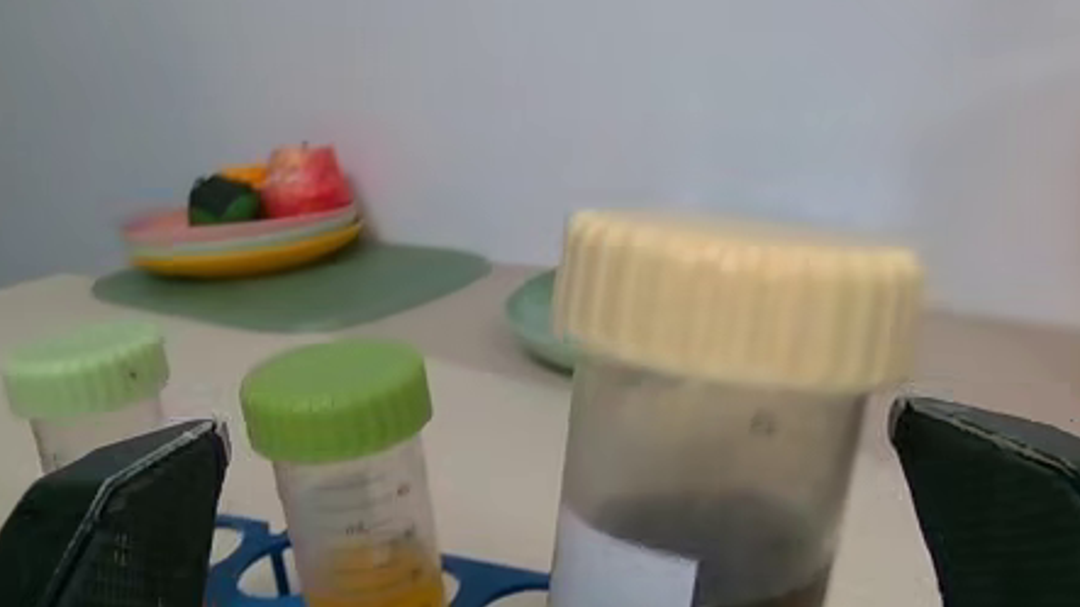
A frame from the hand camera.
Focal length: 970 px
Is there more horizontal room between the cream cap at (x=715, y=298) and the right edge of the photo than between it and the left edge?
No.
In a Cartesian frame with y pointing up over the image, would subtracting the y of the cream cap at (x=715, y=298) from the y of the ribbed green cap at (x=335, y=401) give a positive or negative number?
Negative.
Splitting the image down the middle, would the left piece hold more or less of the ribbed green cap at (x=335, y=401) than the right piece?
More.
